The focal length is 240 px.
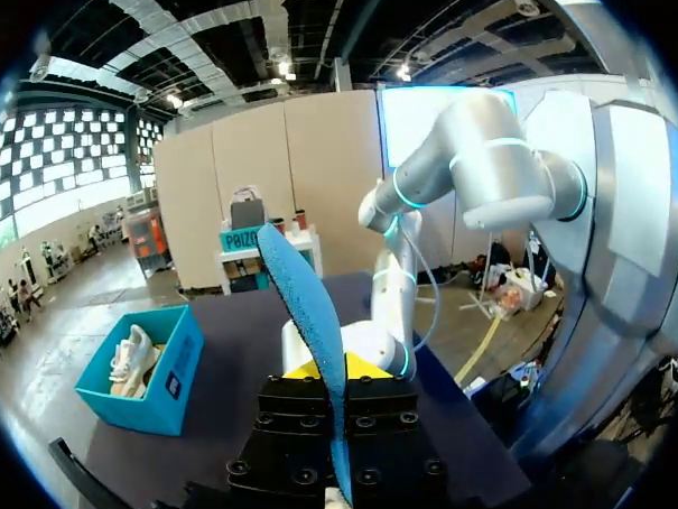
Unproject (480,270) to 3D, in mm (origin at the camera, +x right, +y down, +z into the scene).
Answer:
(1544, 167, 2262)

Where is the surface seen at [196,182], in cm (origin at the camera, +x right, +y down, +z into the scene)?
(-144.6, -74.8, 202.3)

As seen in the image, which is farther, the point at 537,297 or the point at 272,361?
the point at 537,297

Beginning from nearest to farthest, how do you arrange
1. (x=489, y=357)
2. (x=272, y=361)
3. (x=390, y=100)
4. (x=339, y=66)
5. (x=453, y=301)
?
1. (x=272, y=361)
2. (x=489, y=357)
3. (x=390, y=100)
4. (x=453, y=301)
5. (x=339, y=66)

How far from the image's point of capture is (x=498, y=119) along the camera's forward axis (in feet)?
0.61

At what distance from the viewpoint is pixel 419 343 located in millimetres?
554

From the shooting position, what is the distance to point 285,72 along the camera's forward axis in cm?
434.0

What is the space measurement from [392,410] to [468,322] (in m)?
2.02

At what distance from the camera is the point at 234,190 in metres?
2.07

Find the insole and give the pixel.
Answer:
(306,313)

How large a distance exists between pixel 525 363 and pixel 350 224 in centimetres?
177.3

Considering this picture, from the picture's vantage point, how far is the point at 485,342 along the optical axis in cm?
146.3

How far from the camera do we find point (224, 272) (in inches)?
65.76

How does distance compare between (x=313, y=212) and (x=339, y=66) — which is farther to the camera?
(x=339, y=66)

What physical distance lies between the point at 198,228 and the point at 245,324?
6.409 ft

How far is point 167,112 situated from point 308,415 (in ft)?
26.77

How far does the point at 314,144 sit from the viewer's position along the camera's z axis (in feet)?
6.21

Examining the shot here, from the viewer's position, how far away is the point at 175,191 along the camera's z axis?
6.673 ft
